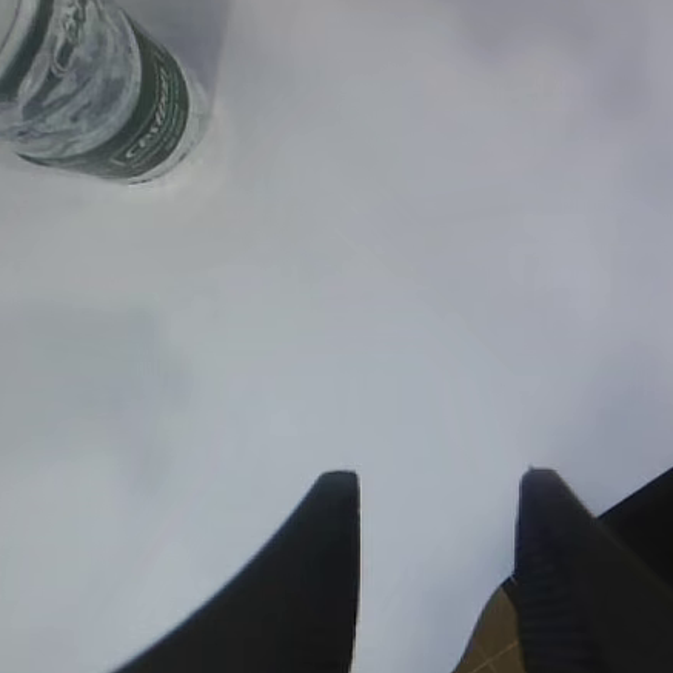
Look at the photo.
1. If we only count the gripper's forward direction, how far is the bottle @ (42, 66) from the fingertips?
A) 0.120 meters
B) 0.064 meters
A) 0.120 meters
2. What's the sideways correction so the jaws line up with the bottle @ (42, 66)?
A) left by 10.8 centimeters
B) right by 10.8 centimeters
A) left by 10.8 centimeters
